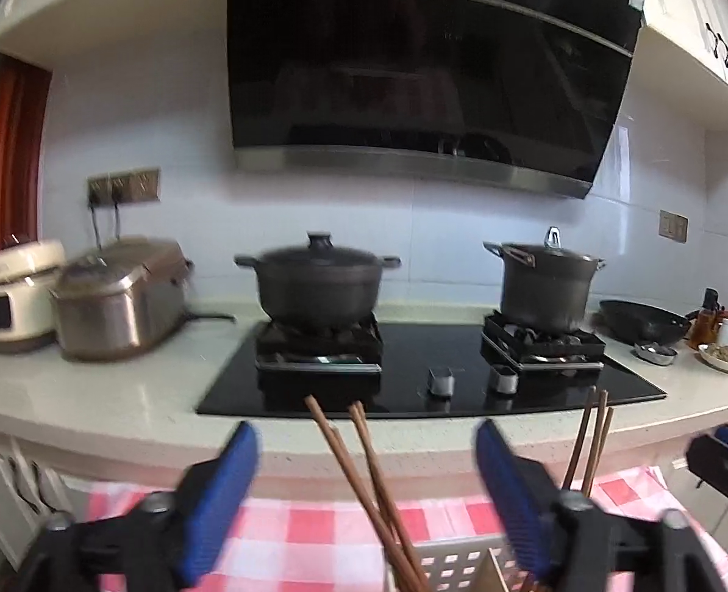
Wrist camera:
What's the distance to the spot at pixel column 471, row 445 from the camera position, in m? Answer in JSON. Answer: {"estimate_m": 0.417}
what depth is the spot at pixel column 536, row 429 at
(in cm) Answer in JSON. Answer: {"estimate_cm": 44.6}
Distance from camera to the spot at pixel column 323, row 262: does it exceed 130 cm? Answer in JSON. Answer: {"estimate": false}
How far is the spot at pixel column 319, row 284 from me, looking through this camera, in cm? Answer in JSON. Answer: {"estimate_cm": 59.3}
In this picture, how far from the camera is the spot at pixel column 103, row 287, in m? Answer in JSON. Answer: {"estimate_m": 0.554}
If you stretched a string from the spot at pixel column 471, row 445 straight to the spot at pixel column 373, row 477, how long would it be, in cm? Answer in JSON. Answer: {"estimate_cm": 25.2}
